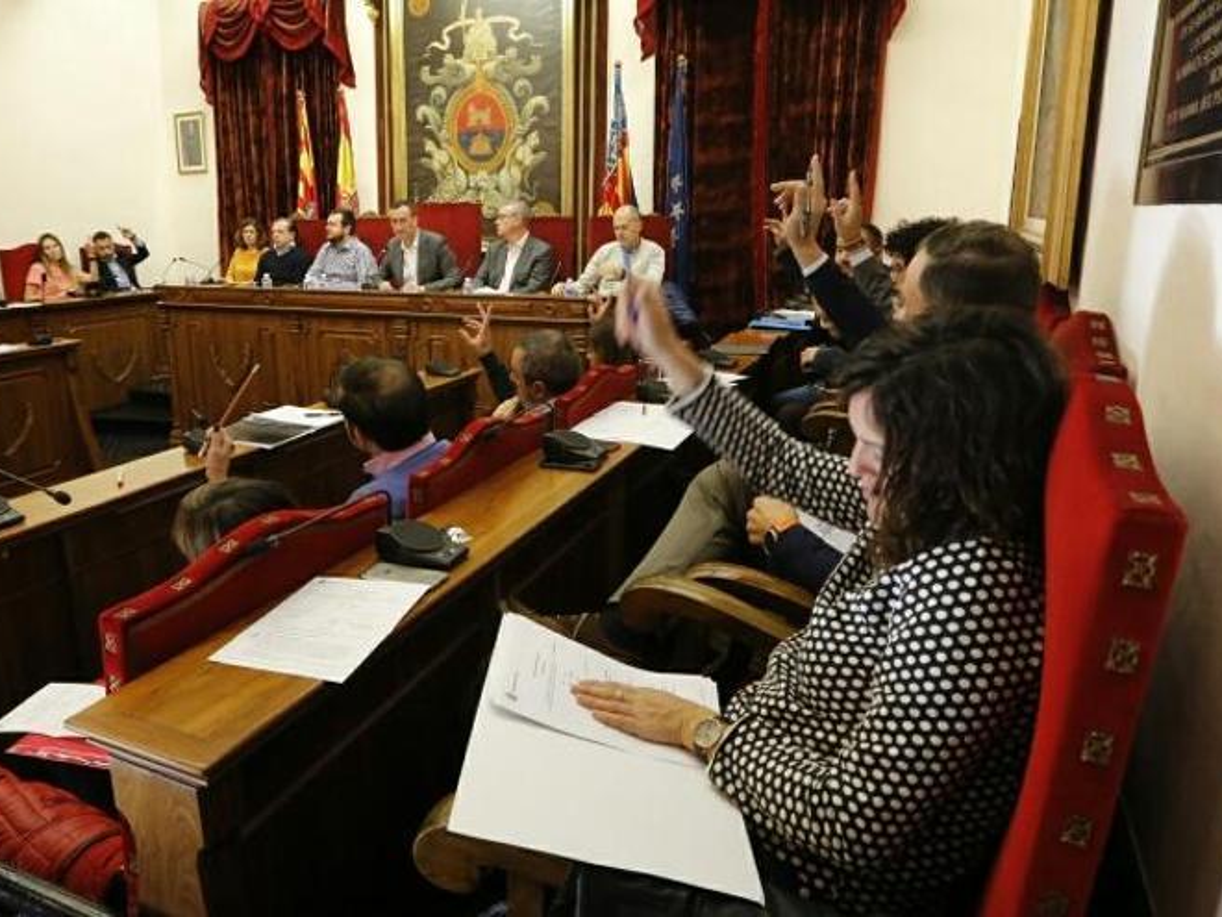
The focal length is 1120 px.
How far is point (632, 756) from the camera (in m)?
1.71
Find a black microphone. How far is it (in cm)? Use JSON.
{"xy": [26, 482], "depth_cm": 281.3}
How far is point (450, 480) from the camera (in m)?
2.78
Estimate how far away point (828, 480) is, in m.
2.45
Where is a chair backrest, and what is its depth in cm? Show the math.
Pixel: (232, 582)
Opposite edges: (106, 653), (387, 501)
Span in pixels = sqrt((387 - 106)^2 + (653 - 501)^2) = 319 px
Actual span ≈ 57.3 cm
Depth = focal length * actual span / span in pixels = 1120 * 57.3 / 319 = 201.2 cm
